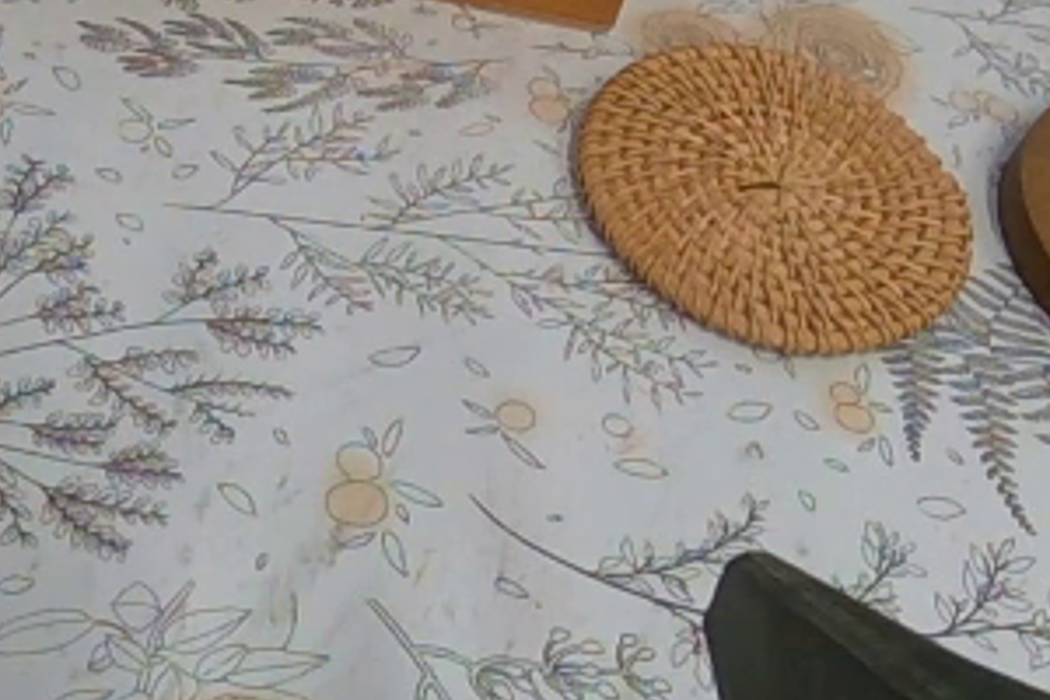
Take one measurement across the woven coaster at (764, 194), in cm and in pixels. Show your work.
Physical size ~ 9.9 cm
Edges: (589, 108), (958, 292)
Size in the image = sqrt((958 - 589)**2 + (292 - 108)**2) = 412 px
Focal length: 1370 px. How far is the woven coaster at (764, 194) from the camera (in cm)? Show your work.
Depth = focal length * physical size / size in the image = 1370 * 9.9 / 412 = 32.9 cm
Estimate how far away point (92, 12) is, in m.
0.350
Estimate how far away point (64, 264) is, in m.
0.303
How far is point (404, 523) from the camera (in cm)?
27.6
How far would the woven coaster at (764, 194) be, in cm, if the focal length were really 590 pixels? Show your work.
Depth = focal length * physical size / size in the image = 590 * 9.9 / 412 = 14.2 cm
